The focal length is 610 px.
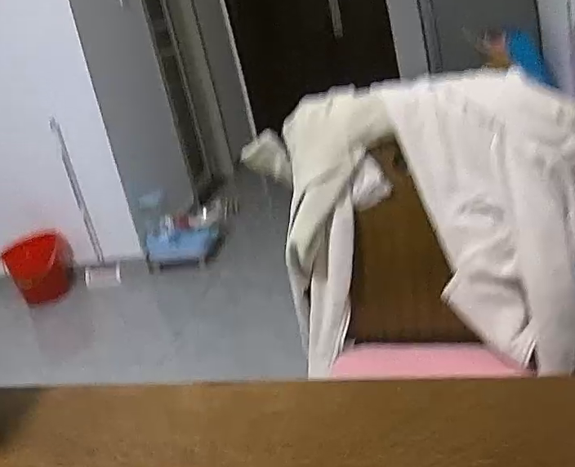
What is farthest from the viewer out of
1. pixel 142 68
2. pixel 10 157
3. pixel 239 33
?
pixel 239 33

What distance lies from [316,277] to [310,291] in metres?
0.043

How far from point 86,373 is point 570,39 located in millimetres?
2264

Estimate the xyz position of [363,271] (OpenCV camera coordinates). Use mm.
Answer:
(134, 65, 1078)

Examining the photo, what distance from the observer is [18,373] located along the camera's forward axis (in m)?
2.259

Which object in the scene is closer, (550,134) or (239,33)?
(550,134)

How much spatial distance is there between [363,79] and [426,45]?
1.813 meters

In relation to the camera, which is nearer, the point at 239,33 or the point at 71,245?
the point at 71,245

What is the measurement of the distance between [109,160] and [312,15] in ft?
7.831

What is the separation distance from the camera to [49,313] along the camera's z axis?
2732 millimetres

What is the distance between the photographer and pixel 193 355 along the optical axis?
215.0cm

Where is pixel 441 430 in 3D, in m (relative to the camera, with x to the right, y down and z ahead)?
(0.137, 0.165, 0.496)

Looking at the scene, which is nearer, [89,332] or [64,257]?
[89,332]

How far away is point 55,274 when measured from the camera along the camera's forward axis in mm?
2842

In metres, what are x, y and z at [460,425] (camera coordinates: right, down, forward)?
(0.154, 0.161, 0.496)

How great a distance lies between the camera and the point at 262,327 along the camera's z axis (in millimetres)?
2244

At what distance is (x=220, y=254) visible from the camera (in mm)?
2970

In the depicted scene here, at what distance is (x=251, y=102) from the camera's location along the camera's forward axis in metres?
4.810

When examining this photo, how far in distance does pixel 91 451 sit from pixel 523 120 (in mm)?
799

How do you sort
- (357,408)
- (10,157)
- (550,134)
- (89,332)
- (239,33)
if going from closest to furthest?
(357,408)
(550,134)
(89,332)
(10,157)
(239,33)

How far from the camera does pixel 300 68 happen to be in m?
4.618

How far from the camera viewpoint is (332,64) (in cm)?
457.1

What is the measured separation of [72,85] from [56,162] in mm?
403
